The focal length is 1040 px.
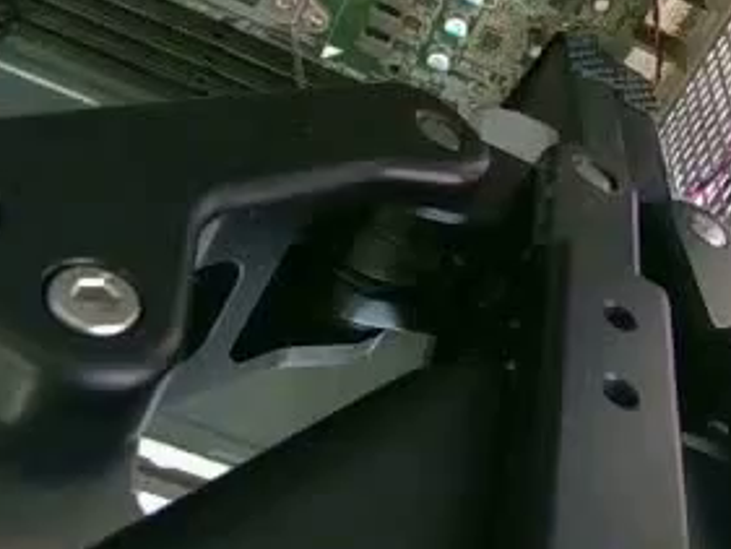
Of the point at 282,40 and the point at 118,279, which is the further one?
the point at 282,40

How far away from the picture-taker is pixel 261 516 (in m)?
0.073

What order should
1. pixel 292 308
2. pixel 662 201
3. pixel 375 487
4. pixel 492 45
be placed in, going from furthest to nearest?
pixel 492 45 → pixel 662 201 → pixel 292 308 → pixel 375 487

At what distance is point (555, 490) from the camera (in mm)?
72

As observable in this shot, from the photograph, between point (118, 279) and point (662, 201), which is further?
point (662, 201)

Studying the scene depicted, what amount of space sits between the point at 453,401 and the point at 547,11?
28.3 cm

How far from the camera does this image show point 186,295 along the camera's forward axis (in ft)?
0.268

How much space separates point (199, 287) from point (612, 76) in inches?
3.33

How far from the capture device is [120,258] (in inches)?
3.21

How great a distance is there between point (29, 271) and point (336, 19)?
0.985 feet

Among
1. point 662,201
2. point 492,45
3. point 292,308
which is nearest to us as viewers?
point 292,308

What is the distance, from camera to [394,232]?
11.1 centimetres

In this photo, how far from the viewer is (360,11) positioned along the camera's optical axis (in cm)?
36.0

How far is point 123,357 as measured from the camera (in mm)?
74

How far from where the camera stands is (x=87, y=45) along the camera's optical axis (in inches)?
15.12

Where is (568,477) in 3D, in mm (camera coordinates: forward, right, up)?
(74, 14, -14)

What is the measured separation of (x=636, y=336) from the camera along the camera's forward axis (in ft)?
0.303

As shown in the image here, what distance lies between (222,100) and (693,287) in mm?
55

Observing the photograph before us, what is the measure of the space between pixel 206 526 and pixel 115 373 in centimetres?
1.2

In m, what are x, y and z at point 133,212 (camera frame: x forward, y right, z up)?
(0.086, -0.018, 0.005)

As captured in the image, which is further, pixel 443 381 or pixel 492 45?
pixel 492 45

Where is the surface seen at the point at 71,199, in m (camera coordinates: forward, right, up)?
(0.085, -0.023, 0.006)

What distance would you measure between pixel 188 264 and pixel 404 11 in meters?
0.288
